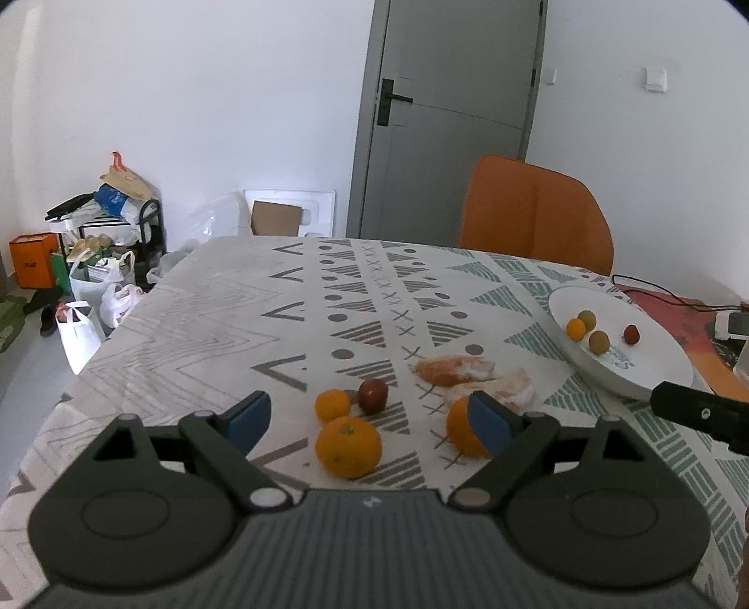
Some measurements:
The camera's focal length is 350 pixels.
Input: Determine whether the small orange fruit at pixel 347,447 is narrower than 0.8in.
Output: Nope.
Input: The small orange fruit at pixel 347,447 — depth (inches)?
Output: 7.4in.
